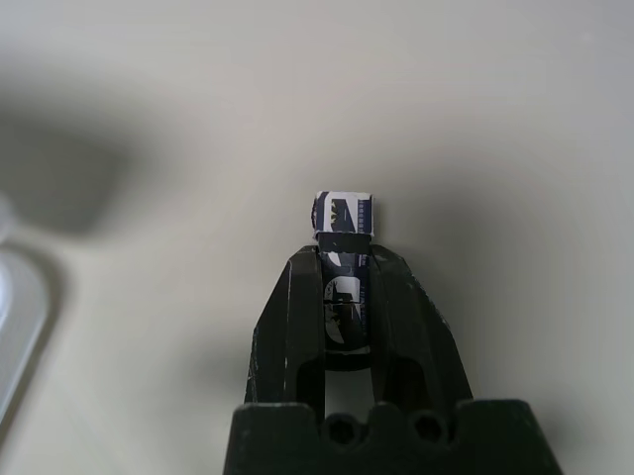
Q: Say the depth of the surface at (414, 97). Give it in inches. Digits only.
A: 5.2
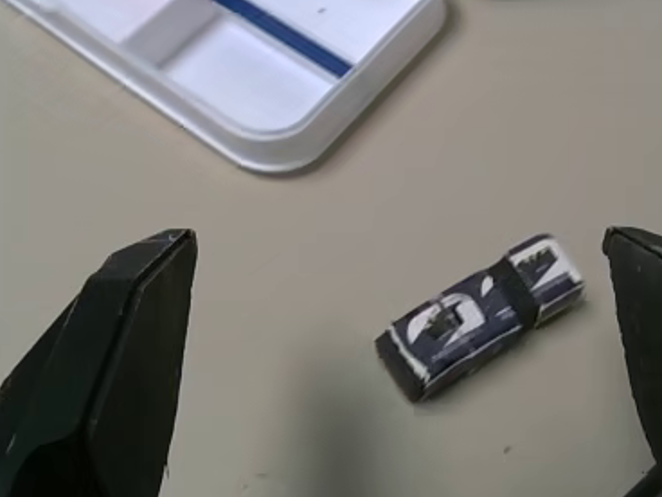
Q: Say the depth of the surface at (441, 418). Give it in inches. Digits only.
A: 6.5
